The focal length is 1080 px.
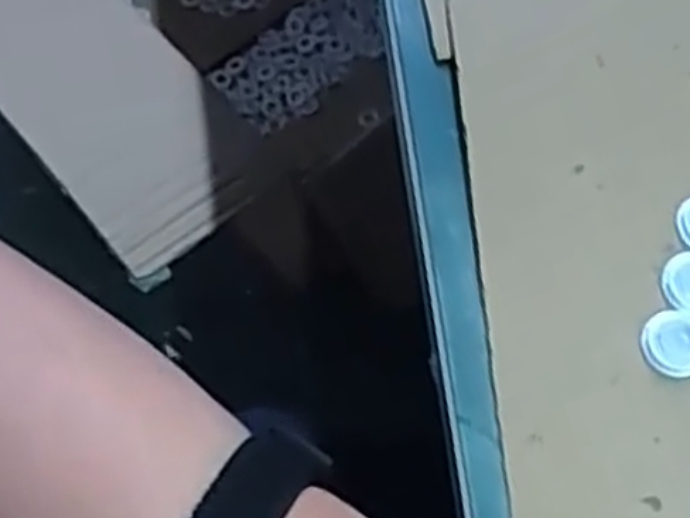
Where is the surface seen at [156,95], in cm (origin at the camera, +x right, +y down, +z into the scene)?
(-15.8, -13.7, 91.4)

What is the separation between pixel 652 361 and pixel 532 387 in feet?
0.136

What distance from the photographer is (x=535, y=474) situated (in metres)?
0.347

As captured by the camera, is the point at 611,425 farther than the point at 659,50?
No

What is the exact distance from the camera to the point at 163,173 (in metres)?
0.892

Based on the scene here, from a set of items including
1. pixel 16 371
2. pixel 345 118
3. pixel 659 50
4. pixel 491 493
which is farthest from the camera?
pixel 345 118

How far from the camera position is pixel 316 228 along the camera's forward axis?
918 mm

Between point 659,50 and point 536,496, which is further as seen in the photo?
point 659,50

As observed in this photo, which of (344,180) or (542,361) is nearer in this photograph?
(542,361)

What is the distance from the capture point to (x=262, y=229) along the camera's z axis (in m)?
0.906

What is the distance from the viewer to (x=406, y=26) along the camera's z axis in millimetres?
416

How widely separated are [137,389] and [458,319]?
0.412 feet

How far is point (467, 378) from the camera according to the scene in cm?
36.0

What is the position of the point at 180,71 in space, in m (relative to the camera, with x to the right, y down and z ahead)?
(-0.139, -0.158, 0.920)

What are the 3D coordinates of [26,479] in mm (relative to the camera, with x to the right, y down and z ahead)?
(-82, 56, 276)

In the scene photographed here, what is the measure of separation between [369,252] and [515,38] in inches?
21.72

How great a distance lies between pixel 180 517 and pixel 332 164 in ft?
1.993

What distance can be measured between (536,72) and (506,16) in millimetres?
26

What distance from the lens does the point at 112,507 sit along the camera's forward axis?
27.5 cm

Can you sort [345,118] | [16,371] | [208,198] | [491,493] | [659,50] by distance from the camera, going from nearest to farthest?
[16,371] → [491,493] → [659,50] → [208,198] → [345,118]

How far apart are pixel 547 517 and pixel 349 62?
3.150ft

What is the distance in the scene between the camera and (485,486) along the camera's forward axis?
345 mm

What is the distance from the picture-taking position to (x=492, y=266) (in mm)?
375
